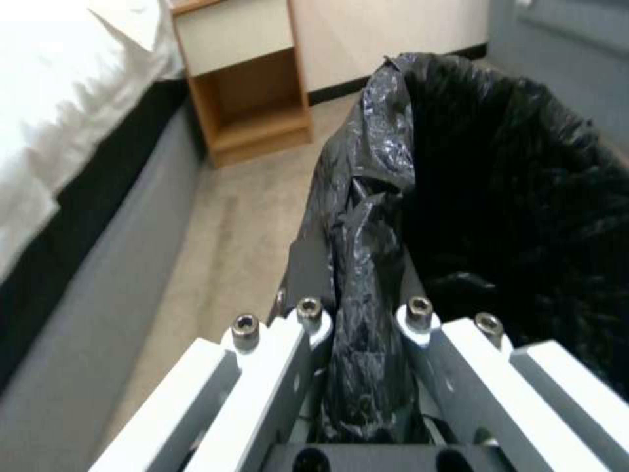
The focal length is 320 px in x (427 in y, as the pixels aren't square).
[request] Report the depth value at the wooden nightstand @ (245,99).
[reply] 141 centimeters
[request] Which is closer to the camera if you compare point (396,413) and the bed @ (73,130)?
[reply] Point (396,413)
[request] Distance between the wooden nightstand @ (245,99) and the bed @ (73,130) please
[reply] 90 centimeters
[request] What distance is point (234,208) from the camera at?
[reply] 105 centimeters
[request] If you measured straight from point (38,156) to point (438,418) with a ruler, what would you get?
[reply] 62 centimeters
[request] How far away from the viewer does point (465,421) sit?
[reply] 8 centimeters
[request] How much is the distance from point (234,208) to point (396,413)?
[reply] 101 centimeters
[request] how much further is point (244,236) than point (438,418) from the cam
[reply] 85 centimeters
